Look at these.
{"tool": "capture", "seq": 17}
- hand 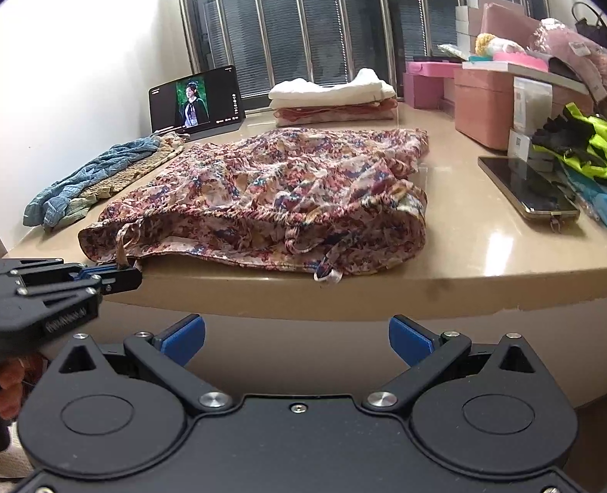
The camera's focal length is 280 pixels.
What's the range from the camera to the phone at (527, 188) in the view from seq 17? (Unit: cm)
23.0 cm
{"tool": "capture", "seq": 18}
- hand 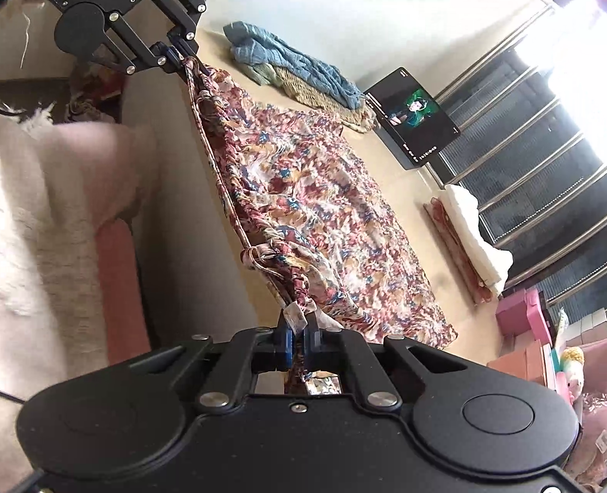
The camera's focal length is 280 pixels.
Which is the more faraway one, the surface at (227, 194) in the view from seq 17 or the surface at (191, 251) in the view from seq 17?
the surface at (227, 194) in the view from seq 17
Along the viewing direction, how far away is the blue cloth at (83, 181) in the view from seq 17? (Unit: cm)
40.3 cm
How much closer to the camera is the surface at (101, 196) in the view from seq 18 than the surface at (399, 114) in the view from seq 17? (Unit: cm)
29.5 cm
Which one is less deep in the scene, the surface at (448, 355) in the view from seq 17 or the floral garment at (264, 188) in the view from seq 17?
the surface at (448, 355) in the view from seq 17
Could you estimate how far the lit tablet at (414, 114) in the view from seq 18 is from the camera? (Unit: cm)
74.4 cm
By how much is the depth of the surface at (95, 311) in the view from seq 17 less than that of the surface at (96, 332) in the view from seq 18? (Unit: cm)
7.1 cm
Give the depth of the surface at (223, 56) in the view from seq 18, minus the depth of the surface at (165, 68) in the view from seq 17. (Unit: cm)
-38.9 cm
